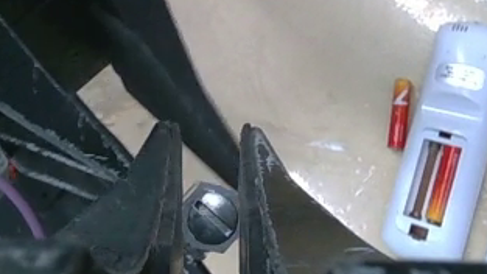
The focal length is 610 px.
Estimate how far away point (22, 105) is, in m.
0.164
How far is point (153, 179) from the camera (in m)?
0.105
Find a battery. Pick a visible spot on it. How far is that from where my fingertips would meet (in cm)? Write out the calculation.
Where the fingertips would meet: at (215, 137), depth ~ 14.9 cm
Battery: at (403, 89), depth ~ 37.7 cm
Ahead = object depth - fingertip depth = 37.7 - 14.9 = 22.8 cm
Right of the fingertips ~ 11.4 cm
Down from the fingertips ~ -0.2 cm
Distance = sqrt(ahead**2 + right**2 + down**2) = sqrt(22.8**2 + 11.4**2 + (-0.2)**2) = 25.5 cm
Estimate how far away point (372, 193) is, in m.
0.375
